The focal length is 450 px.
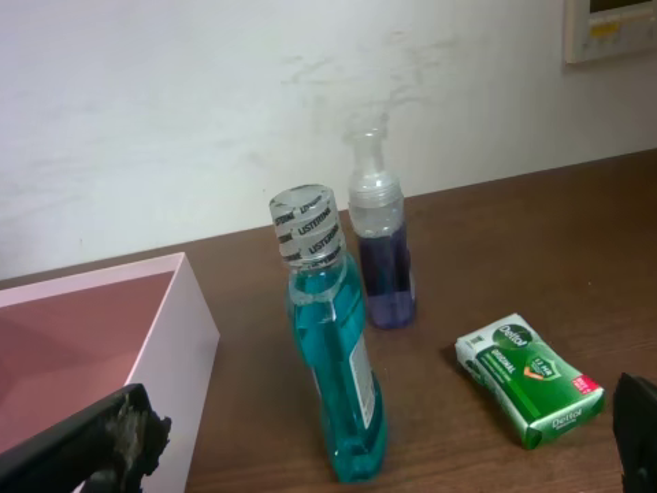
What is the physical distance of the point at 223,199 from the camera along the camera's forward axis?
0.626 metres

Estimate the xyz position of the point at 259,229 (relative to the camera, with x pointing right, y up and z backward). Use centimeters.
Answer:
(-9.5, 2.4, -63.3)

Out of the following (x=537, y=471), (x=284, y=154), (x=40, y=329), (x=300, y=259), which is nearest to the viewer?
(x=300, y=259)

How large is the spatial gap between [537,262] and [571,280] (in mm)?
42

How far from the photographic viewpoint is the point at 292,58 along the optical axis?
1.766ft

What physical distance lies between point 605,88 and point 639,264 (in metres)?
0.283

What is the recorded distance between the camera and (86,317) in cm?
40.7

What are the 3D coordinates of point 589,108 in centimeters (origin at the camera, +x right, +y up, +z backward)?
(34.6, 18.3, -55.9)

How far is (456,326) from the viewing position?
1.211 feet

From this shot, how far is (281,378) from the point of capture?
36.3 cm

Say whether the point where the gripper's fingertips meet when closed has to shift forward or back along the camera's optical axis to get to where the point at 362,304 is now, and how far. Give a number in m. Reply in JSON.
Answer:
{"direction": "forward", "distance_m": 0.140}

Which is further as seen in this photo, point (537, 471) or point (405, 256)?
point (405, 256)

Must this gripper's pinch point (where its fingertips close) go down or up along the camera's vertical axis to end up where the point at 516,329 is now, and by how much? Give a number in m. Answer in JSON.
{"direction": "down", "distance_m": 0.024}

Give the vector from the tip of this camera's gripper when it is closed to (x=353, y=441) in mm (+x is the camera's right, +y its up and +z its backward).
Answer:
(7, -77, -158)

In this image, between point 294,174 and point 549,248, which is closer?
point 549,248

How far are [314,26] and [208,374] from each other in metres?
0.400

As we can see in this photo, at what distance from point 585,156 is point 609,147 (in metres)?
0.035

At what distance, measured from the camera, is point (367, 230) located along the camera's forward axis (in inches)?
13.64

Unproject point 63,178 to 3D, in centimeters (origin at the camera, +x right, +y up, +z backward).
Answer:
(-34.7, 8.9, -61.1)

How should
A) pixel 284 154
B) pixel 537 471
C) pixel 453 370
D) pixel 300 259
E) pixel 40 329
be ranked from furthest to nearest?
pixel 284 154 > pixel 40 329 > pixel 453 370 > pixel 537 471 > pixel 300 259

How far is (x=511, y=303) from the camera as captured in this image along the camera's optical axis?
381 mm

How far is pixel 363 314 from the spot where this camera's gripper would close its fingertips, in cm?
14.3

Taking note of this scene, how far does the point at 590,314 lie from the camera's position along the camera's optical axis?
34.8 centimetres

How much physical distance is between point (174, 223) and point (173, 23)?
0.844ft

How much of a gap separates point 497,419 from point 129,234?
0.553 metres

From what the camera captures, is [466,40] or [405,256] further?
[466,40]

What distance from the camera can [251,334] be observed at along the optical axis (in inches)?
16.72
